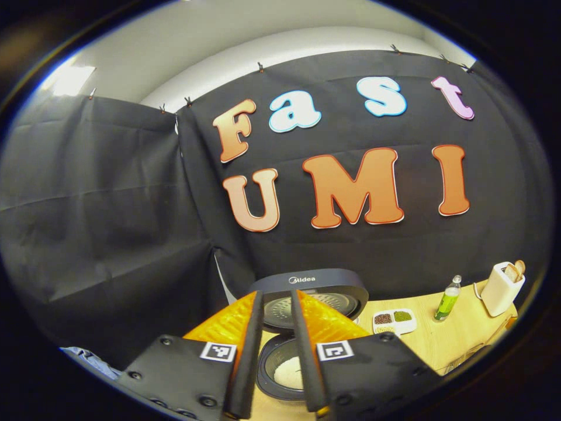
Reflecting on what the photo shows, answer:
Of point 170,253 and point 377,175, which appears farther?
point 170,253

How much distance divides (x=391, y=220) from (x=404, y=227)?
6.9cm

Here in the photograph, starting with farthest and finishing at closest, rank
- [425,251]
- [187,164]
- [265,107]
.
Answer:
[187,164]
[265,107]
[425,251]

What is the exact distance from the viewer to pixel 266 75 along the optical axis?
73.8cm

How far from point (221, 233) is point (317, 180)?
65.8 centimetres

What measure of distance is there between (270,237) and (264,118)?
0.636 metres

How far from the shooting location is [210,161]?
1.004m

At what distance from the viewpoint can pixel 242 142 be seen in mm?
842

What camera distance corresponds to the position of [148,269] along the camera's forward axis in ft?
2.079

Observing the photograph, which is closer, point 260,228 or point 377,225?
point 377,225

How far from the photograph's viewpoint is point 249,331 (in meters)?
0.082

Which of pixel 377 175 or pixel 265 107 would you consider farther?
pixel 265 107

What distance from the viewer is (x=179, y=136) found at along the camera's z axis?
102.0 centimetres

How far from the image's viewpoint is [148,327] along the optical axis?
51.4 cm

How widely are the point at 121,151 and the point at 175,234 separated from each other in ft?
1.870

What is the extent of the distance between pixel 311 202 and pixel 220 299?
35.79 inches

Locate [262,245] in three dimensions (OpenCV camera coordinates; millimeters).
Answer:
(-90, 194, 898)

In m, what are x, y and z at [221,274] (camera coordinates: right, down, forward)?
(-0.378, 0.471, 1.102)

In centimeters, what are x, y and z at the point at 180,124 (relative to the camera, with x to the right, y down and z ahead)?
(-66.5, -66.5, 101.0)

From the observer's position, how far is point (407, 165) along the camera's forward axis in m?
0.548

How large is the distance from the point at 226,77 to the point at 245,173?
76.0 cm

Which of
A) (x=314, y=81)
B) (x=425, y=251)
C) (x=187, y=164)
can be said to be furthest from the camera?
(x=187, y=164)

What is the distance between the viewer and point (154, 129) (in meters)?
0.841
